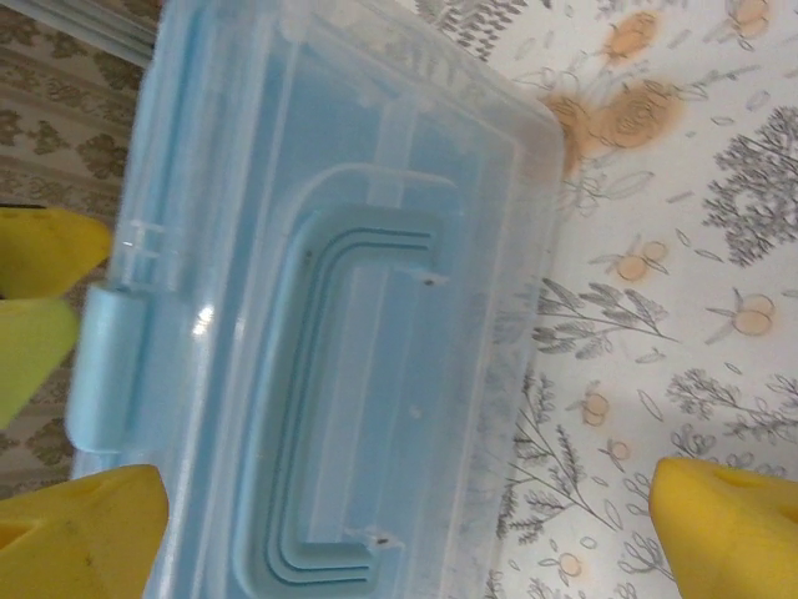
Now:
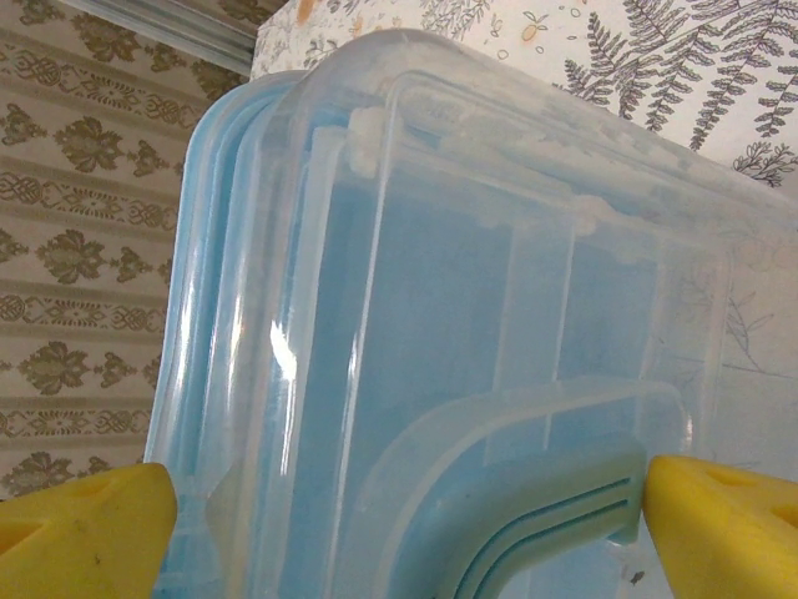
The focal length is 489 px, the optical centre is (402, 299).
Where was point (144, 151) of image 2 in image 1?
[45, 131]
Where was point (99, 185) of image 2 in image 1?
out of view
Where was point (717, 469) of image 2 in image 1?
on the gripper
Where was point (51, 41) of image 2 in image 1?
out of view
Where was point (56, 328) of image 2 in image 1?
out of view
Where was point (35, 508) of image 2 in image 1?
on the gripper
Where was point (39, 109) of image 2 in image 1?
out of view
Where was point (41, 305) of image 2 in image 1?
out of view
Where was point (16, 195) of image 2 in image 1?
out of view
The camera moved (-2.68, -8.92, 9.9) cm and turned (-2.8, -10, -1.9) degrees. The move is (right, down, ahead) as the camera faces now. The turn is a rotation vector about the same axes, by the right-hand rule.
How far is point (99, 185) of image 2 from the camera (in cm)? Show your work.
Same point in image 1: out of view, so can't triangulate
Depth: about 61.0 cm
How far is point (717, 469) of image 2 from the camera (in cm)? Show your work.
Same point in image 1: it moves with the camera, so can't triangulate
Depth: about 8.3 cm
